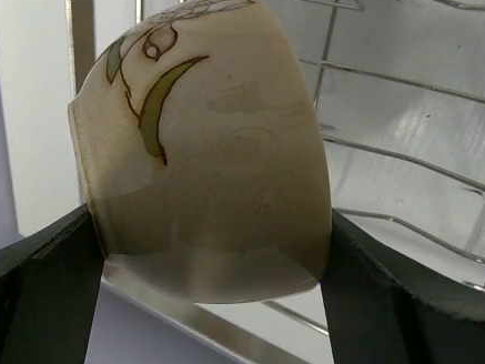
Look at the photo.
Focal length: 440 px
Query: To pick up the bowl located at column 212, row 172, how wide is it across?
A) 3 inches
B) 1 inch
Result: A)
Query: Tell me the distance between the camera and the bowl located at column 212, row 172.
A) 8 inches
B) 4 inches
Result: B)
